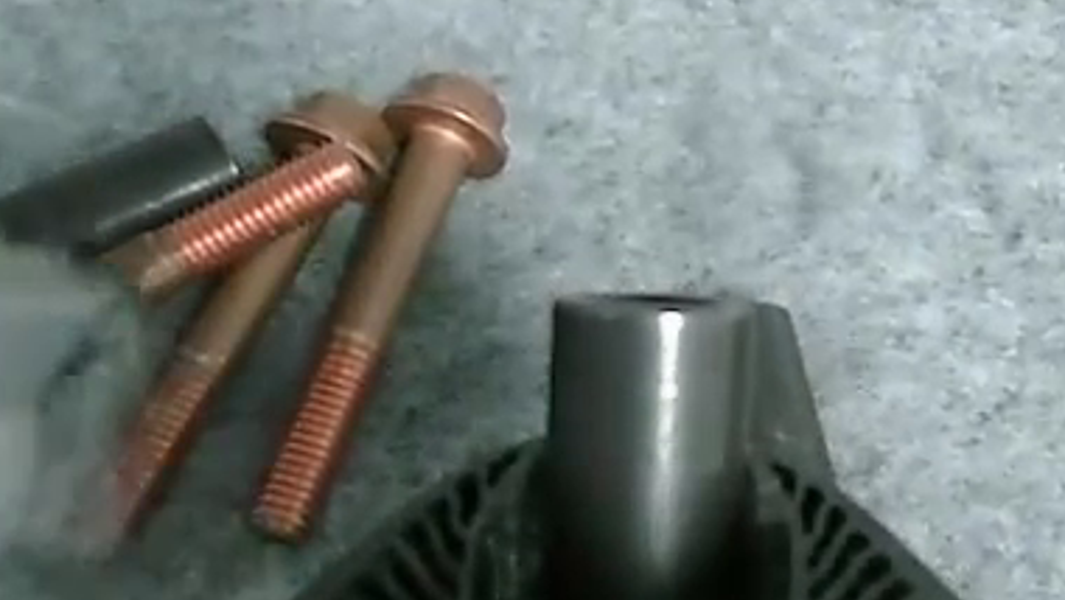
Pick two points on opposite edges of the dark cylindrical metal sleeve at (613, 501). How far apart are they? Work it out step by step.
True size ≈ 1.9 cm
Opposite edges: (539, 501), (752, 501)
Size in pixels = 752 − 539 = 213 px
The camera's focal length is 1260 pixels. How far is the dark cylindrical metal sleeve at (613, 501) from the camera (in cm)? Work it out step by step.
Depth = focal length × true size ÷ size in pixels = 1260 × 1.9 ÷ 213 = 11.2 cm
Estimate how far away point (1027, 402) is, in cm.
19.6
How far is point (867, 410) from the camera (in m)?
0.191
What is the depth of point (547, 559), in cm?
11.3
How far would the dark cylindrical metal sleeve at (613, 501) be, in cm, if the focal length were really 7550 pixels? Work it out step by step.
Depth = focal length × true size ÷ size in pixels = 7550 × 1.9 ÷ 213 = 67.3 cm
